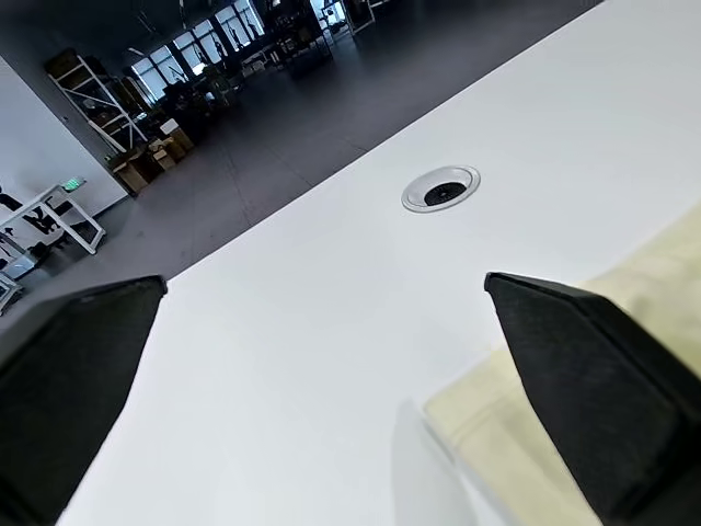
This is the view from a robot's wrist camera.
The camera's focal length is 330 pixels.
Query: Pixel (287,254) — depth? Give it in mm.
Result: 362
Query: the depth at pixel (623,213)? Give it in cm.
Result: 20.2
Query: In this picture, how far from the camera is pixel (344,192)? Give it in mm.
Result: 413
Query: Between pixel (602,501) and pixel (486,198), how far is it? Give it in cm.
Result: 25.2
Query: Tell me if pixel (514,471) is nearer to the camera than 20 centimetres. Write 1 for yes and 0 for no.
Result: 1
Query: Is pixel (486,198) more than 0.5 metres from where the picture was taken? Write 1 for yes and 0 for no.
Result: 0
